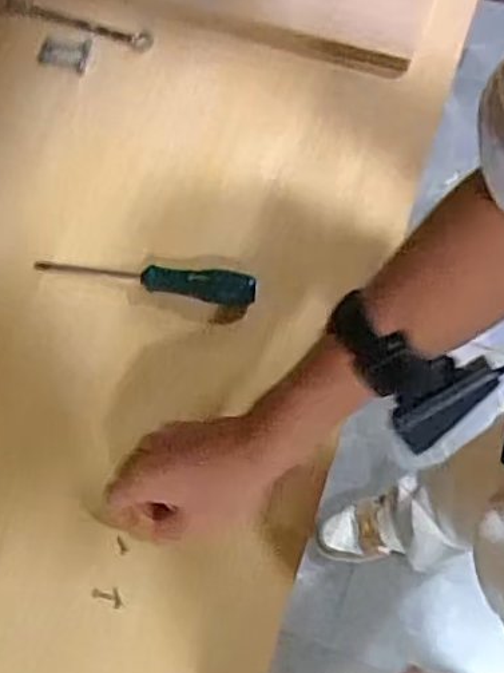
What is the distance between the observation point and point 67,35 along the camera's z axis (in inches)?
29.41

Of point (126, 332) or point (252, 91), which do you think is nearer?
point (126, 332)

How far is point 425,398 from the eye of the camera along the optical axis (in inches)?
17.94

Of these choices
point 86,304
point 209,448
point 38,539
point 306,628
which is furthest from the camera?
point 306,628

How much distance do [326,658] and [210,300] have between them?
2.627 feet

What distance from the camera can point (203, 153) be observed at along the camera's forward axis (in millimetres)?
729

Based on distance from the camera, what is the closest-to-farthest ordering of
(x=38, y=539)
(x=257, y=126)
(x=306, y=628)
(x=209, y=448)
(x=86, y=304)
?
(x=209, y=448) < (x=38, y=539) < (x=86, y=304) < (x=257, y=126) < (x=306, y=628)

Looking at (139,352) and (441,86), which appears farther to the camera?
(441,86)

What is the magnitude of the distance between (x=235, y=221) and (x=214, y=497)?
0.278m

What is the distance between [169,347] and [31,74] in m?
0.326

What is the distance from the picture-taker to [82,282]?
2.157 feet

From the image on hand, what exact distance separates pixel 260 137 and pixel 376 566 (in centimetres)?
85.4

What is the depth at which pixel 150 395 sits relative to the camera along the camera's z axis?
630mm

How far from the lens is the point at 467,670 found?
1223 millimetres

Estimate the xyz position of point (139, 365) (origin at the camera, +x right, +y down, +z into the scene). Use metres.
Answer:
(-0.093, 0.024, 0.635)

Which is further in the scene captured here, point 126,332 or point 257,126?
point 257,126

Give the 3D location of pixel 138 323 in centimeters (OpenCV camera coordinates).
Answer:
(-9.6, -1.1, 64.4)

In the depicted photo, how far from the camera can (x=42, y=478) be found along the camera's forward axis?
1.973ft

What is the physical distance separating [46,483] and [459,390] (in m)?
0.332

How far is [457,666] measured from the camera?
48.37 inches

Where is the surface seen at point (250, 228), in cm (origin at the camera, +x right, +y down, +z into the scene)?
(-0.1, -9.6, 67.7)

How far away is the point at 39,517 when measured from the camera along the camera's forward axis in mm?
597

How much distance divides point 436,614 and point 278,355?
824 mm
